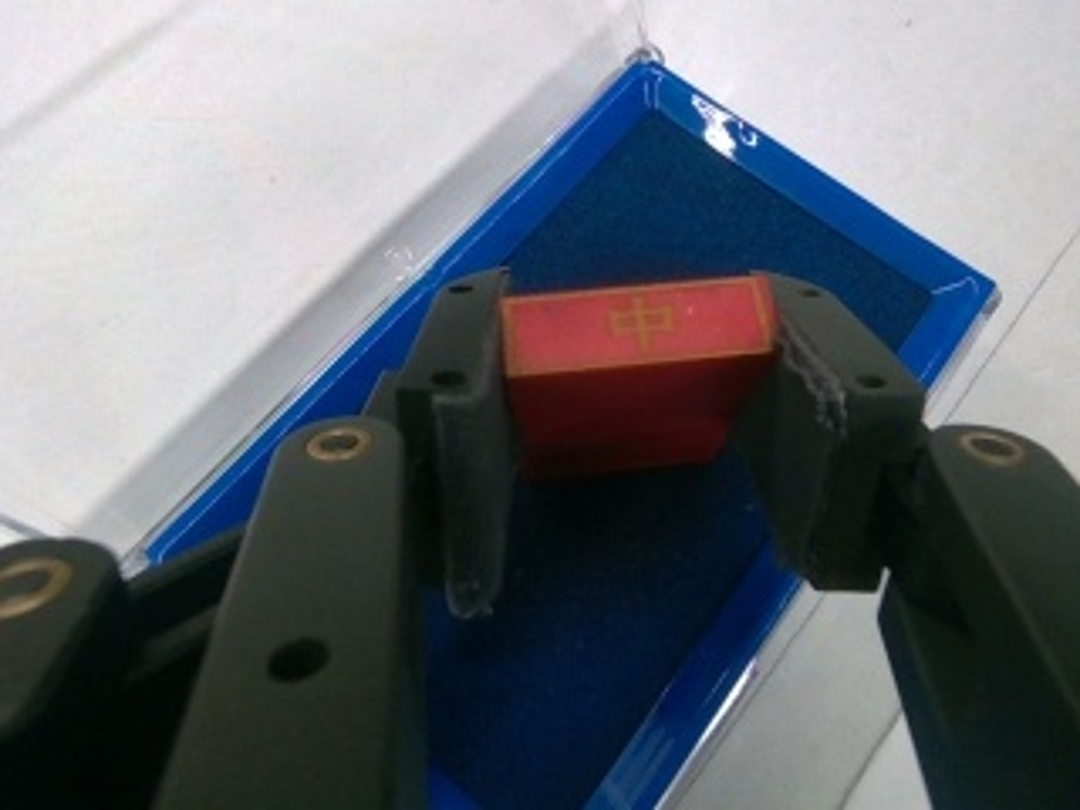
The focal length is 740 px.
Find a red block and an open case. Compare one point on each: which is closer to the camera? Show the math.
Red block: pixel (629, 369), depth ≈ 8.1 cm
Open case: pixel (855, 254), depth ≈ 13.7 cm
Compare the depths: 8.1 < 13.7
Answer: red block
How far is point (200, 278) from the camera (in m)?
0.145
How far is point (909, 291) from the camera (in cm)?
13.5
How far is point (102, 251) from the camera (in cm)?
14.6
